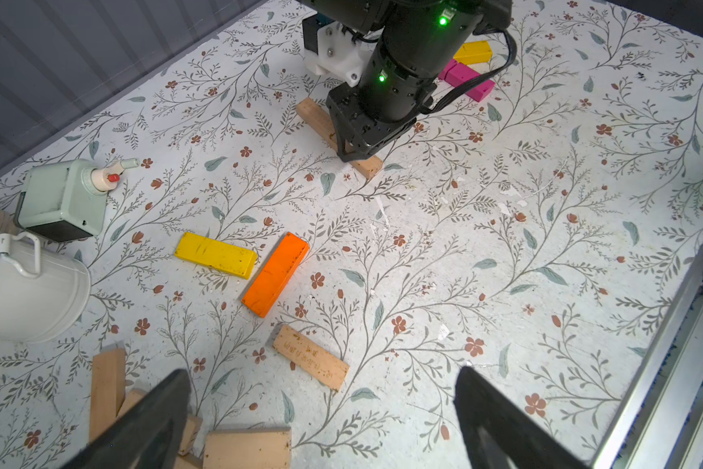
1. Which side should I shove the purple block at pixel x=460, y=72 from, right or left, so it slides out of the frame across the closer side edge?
left
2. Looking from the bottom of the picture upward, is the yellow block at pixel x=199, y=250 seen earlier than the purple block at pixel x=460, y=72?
yes
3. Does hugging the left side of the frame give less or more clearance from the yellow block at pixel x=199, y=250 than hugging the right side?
less
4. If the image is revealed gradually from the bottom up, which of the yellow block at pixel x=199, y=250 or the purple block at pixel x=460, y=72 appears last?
the purple block
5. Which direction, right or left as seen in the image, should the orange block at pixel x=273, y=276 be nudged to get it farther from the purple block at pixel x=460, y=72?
left
